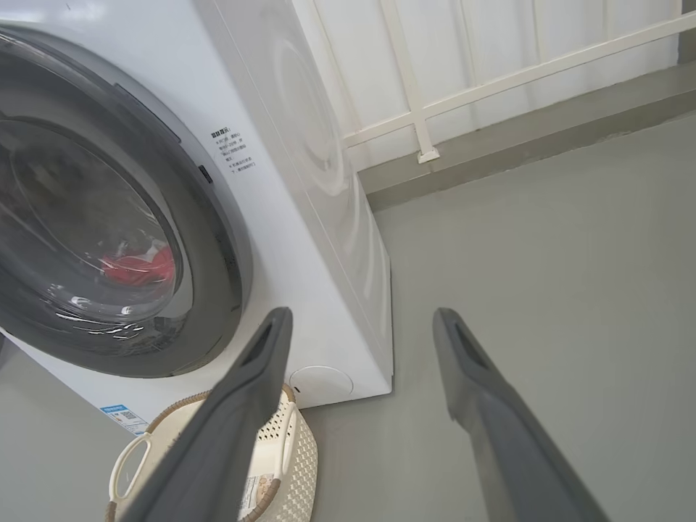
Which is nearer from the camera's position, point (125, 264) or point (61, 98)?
point (61, 98)

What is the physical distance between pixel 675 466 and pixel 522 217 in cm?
57.3

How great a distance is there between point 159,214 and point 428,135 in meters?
0.91

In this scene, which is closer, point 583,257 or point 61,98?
point 61,98

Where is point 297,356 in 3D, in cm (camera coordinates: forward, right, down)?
(54.0, -7.8, 14.5)

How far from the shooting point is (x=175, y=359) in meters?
0.51

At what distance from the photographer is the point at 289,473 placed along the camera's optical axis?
434 mm

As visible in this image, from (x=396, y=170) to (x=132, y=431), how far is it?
0.98 metres

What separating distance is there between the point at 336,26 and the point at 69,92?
850 millimetres

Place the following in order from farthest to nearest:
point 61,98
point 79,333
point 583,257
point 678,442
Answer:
point 583,257 > point 79,333 > point 678,442 > point 61,98

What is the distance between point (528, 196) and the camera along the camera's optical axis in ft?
2.91

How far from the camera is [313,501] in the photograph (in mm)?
487

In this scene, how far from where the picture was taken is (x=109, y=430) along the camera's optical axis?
2.642 ft

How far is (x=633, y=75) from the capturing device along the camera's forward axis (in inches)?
41.31

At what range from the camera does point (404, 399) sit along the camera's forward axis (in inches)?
22.95

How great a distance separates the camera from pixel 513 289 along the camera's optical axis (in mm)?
673

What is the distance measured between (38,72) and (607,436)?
2.341 ft

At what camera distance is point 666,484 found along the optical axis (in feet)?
1.20

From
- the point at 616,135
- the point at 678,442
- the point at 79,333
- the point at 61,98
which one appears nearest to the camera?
the point at 61,98

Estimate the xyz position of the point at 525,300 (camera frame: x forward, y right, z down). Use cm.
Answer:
(64.3, 32.2, 7.2)

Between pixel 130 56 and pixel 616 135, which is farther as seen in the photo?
pixel 616 135

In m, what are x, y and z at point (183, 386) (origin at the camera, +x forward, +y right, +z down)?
(0.614, -0.288, 0.219)

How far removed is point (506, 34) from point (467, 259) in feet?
2.21
